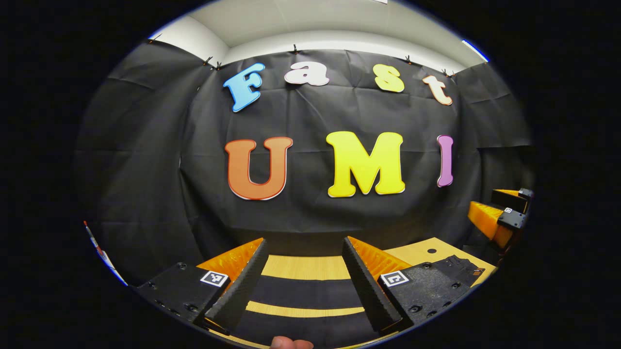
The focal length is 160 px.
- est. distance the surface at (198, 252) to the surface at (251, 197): 493 mm
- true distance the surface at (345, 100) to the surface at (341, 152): 275 mm
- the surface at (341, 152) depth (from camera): 592 mm
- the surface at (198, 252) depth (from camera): 554 mm
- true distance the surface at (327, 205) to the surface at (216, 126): 636 mm
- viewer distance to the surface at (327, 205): 598 mm
